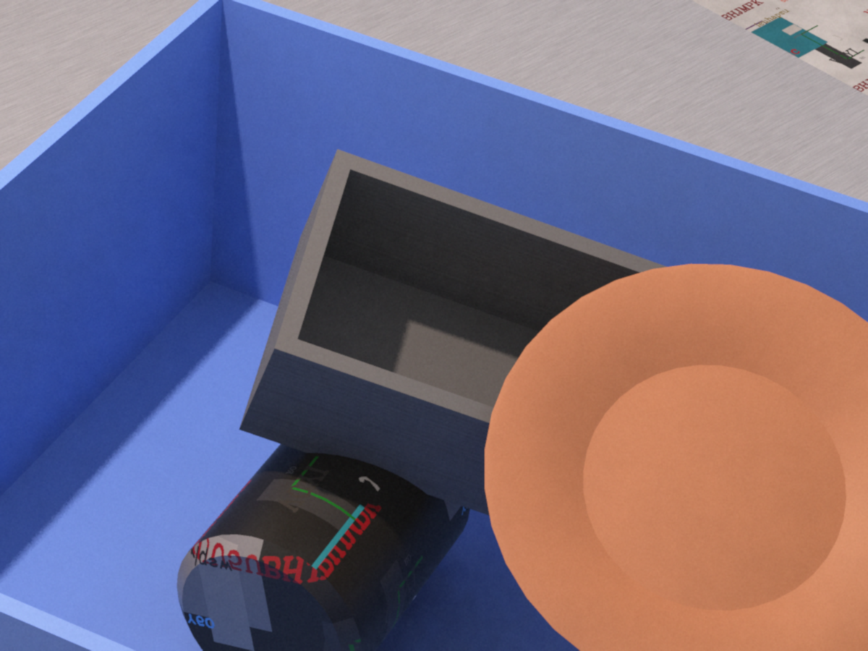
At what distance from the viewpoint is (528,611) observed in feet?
3.674

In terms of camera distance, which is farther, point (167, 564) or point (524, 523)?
point (167, 564)

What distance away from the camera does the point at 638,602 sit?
983 mm

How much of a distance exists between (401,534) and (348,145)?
9.04 inches

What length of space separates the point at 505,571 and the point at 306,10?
0.489 meters

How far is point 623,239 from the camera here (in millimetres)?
1158

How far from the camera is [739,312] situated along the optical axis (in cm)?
103.3

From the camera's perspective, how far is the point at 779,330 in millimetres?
1030

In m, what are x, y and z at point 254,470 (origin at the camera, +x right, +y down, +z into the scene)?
(-0.083, 0.067, 1.178)

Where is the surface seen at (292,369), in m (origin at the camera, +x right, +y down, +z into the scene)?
(-0.057, 0.018, 1.014)

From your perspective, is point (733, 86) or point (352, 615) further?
point (733, 86)

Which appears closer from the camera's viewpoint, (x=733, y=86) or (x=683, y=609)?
(x=683, y=609)

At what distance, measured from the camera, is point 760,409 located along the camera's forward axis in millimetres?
1023

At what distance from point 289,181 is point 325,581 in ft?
0.913

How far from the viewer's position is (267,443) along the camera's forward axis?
3.915ft

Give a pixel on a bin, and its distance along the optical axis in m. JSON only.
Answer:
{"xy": [414, 318], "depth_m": 1.109}

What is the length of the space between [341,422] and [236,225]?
24.7cm

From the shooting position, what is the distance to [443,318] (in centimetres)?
111.3
